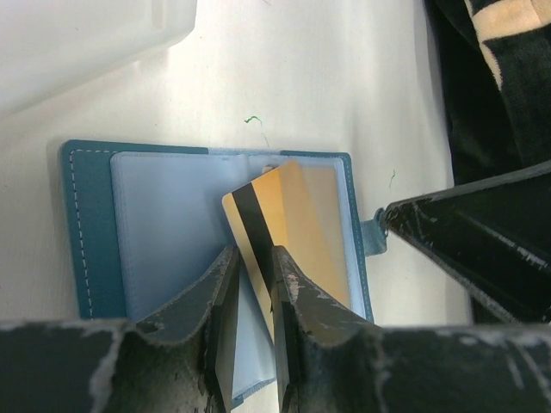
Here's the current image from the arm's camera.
Input: Robot, is the tan credit card under 4.7 cm from your finger tips?
a. No b. Yes
Output: b
